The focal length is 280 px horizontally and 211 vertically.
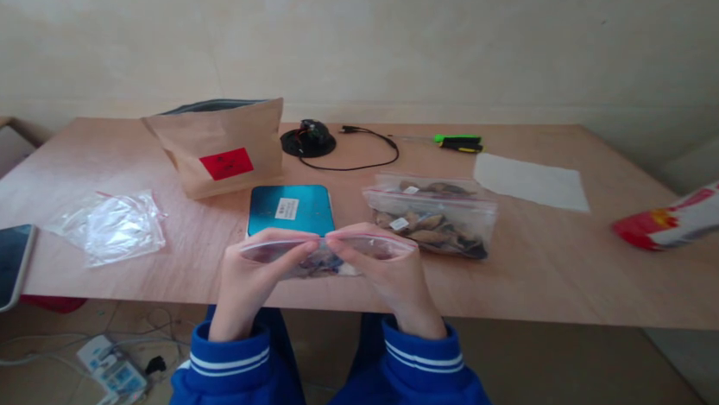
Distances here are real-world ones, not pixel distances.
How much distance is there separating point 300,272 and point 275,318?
22.1 centimetres

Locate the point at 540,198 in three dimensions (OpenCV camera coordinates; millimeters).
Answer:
(299, -15, 580)

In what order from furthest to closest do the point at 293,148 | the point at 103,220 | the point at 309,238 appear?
the point at 293,148 > the point at 103,220 > the point at 309,238

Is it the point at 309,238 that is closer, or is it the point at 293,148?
the point at 309,238

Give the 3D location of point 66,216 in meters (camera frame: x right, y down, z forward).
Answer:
(-0.465, 0.037, 0.348)

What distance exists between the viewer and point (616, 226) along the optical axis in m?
0.548

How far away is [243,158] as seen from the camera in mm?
364

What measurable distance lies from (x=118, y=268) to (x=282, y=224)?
0.244m

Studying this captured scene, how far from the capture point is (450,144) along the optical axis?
2.103 feet

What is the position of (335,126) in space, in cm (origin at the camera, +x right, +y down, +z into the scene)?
(-5.5, -23.6, 63.3)

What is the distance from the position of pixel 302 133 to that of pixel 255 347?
0.480 metres

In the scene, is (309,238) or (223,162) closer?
(309,238)

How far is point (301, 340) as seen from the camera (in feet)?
2.715

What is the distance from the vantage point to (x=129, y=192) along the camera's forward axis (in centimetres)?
40.8

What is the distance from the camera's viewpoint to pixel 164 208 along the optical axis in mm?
407

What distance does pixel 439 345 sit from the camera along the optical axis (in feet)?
0.916

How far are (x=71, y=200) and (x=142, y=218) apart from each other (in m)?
0.151

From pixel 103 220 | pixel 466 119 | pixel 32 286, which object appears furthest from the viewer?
pixel 466 119

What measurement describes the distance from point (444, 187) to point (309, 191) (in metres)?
0.211

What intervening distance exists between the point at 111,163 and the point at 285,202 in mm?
395

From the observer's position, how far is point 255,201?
0.424m

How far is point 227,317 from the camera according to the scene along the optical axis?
235 millimetres

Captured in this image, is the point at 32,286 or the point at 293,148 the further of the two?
the point at 293,148
